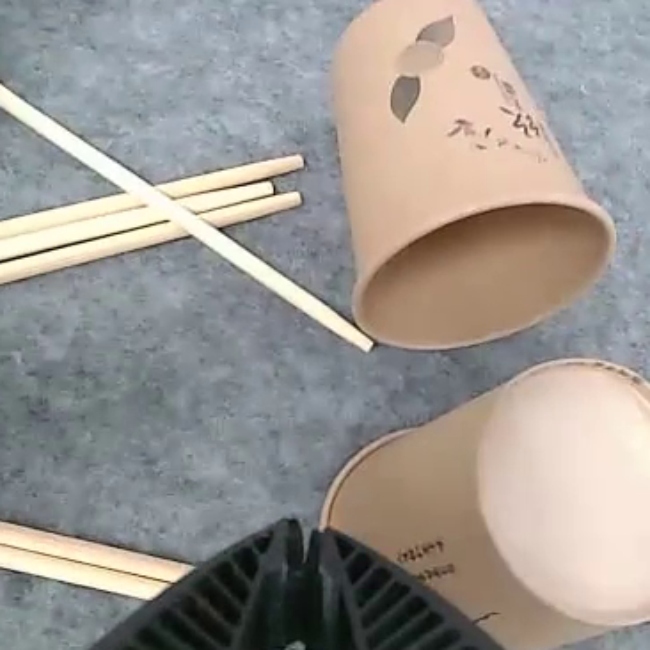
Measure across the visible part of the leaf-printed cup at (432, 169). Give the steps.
Real size ≈ 6.2 cm
Endpoints: (342, 178), (563, 157)
Size in the image = sqrt((563 - 342)^2 + (178 - 157)^2) = 222 px
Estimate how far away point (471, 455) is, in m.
0.156
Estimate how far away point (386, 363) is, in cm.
25.0
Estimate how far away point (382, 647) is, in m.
0.106
